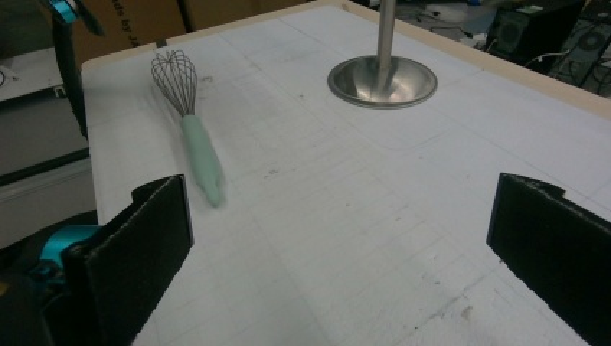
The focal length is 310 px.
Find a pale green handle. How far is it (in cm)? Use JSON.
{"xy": [202, 154], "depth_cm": 31.2}
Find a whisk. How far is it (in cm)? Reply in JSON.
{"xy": [175, 75], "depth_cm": 48.2}
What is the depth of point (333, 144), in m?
0.338
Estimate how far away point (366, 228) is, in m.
0.258
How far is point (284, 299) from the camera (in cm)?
22.0
